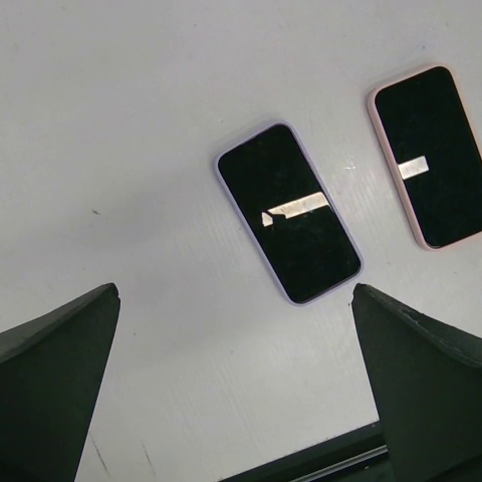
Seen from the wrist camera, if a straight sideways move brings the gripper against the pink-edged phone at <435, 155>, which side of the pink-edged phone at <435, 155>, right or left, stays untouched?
right
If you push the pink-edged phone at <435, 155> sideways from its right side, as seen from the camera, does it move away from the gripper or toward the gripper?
toward the gripper
